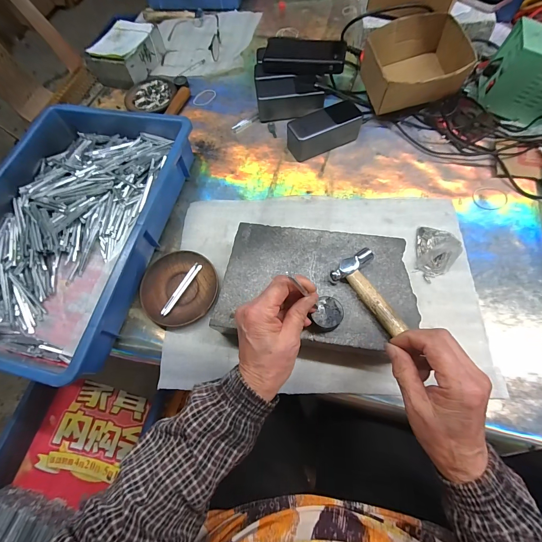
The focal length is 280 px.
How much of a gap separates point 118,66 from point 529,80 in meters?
0.767

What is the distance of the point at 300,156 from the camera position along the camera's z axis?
0.513 m

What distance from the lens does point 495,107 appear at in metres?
0.507

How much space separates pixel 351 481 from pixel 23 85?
1.263 m

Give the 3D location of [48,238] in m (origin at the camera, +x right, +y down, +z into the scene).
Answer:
(-0.350, -0.052, 0.442)

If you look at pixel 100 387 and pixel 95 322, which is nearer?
pixel 95 322

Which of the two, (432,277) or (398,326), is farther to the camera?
(432,277)

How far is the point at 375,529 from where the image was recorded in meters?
0.277

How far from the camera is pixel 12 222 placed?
18.01 inches

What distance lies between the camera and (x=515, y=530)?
21.1 cm

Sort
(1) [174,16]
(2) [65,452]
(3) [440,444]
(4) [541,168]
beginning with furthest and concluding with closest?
(1) [174,16] → (2) [65,452] → (4) [541,168] → (3) [440,444]

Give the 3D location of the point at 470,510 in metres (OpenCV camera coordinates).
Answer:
(0.160, 0.192, 0.225)

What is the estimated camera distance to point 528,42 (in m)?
0.435

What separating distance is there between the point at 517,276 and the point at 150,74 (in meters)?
0.823

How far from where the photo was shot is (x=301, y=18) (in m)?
0.709

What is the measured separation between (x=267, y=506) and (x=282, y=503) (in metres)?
0.018

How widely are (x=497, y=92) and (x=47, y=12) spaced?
2.531 m

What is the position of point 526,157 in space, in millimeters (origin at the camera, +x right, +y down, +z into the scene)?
(428, -190, 471)

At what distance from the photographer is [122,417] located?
2.019 ft

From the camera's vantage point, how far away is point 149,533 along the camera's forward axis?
0.228 metres

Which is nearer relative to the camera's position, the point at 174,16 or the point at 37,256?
the point at 37,256

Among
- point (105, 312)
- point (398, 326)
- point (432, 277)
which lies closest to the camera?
point (398, 326)

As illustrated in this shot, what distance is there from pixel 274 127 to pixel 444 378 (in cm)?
50.8
